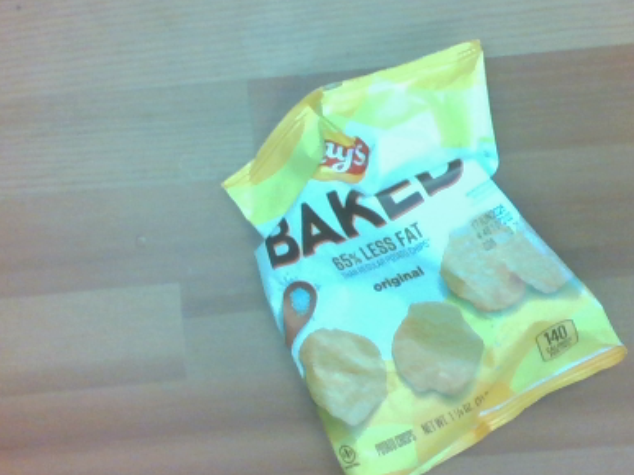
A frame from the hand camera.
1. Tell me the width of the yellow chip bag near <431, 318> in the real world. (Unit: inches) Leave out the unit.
4.6
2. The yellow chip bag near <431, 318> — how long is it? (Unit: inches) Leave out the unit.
6.5
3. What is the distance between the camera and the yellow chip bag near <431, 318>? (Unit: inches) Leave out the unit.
17.0
